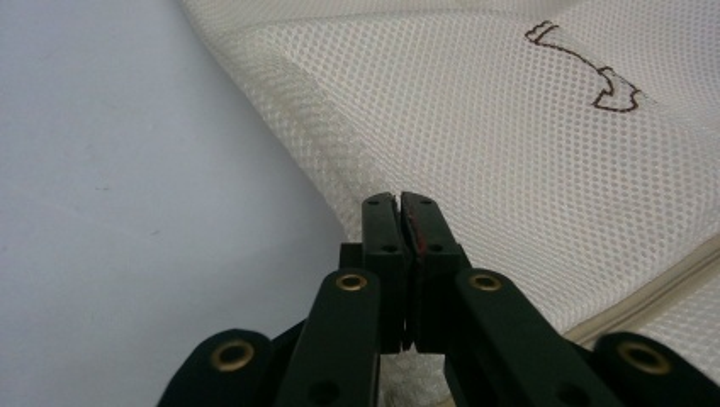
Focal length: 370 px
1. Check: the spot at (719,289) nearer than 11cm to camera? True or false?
false
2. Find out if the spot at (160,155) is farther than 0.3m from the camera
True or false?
false
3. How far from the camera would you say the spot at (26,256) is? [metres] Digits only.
0.137
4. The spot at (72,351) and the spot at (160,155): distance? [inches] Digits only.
3.3
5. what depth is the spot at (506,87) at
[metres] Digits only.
0.205
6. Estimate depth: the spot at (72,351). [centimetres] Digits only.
12.4
